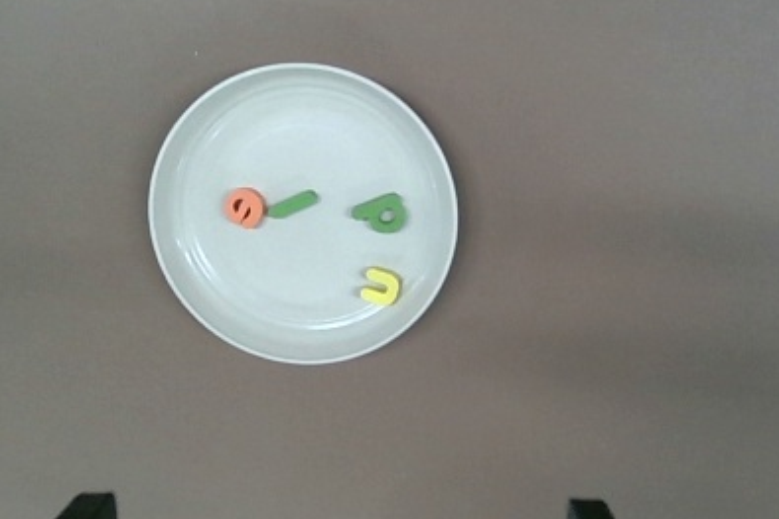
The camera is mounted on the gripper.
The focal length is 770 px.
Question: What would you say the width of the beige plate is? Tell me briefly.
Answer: That'd be about 20.0 centimetres.

